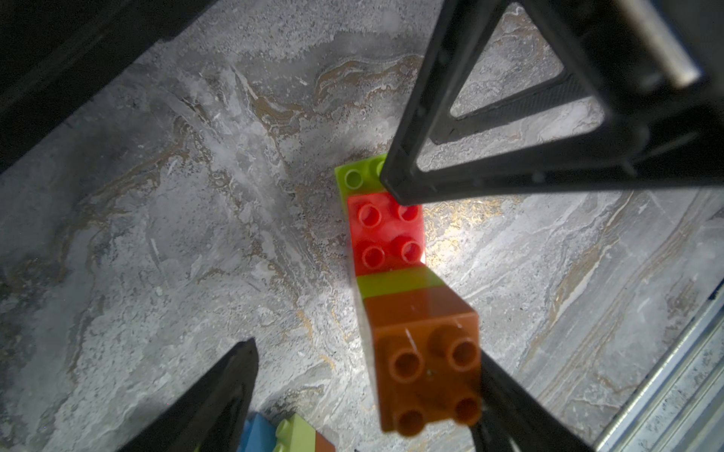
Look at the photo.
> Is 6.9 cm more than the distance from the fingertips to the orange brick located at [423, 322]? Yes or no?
yes
